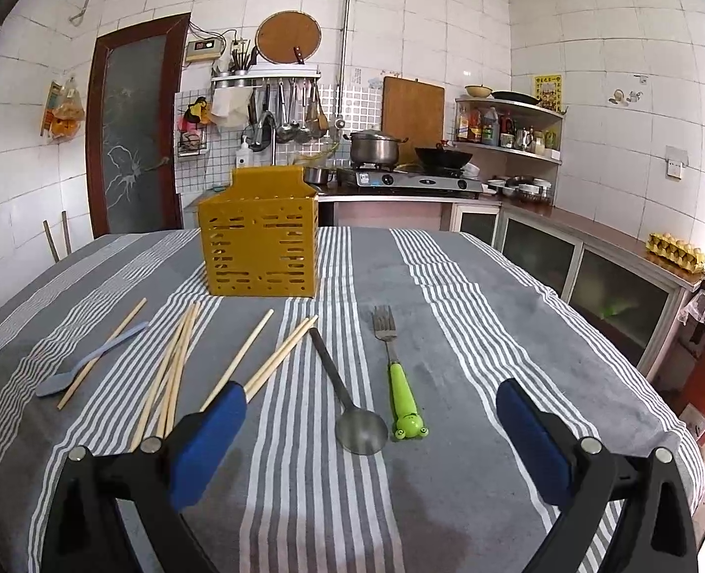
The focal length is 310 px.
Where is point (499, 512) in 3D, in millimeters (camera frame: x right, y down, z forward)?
(90, 141, 134)

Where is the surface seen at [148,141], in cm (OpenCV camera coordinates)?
(-118.2, -83.1, 132.0)

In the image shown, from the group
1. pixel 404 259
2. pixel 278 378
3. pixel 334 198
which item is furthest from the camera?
pixel 334 198

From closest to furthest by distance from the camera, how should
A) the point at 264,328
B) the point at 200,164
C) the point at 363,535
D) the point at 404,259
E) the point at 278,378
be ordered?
1. the point at 363,535
2. the point at 278,378
3. the point at 264,328
4. the point at 404,259
5. the point at 200,164

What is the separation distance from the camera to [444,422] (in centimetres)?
21.0

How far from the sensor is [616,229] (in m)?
1.244

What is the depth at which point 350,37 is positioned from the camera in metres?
1.379

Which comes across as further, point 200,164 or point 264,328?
point 200,164

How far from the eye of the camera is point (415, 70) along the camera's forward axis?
5.162ft

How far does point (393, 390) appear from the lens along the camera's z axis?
0.785 feet

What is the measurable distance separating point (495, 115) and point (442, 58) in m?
0.538

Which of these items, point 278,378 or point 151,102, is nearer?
point 278,378

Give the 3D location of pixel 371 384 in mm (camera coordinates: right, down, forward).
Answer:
(16, 84, 254)

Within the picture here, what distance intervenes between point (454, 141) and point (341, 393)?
203.8 centimetres

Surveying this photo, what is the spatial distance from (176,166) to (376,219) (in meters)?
1.184

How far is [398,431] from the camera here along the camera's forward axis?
0.197 meters

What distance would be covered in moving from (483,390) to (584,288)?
4.010 ft

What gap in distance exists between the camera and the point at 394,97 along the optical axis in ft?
5.264

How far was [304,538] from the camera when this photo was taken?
0.416 feet

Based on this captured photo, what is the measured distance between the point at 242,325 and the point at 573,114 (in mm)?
2157

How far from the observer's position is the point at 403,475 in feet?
0.555

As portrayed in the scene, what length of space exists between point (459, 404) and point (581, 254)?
1217 millimetres

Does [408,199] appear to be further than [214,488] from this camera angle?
Yes
